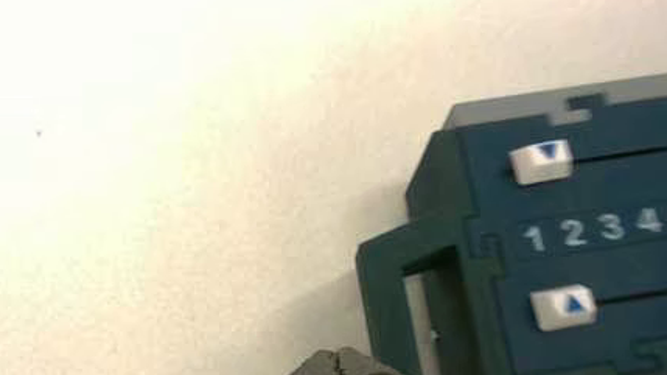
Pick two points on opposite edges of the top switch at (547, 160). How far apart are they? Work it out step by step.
Actual span ≈ 2.1 cm
Edge pixels: (513, 168), (571, 156)
Span in the image = √((571 − 513)² + (168 − 156)²) = 59 px
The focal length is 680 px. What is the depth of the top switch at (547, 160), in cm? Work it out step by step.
Distance = focal length × actual span ÷ span in the image = 680 × 2.1 ÷ 59 = 24.2 cm
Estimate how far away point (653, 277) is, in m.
0.252
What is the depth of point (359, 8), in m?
0.375
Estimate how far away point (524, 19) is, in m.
0.373
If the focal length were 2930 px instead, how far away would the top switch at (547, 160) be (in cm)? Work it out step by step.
Distance = focal length × actual span ÷ span in the image = 2930 × 2.1 ÷ 59 = 104.3 cm
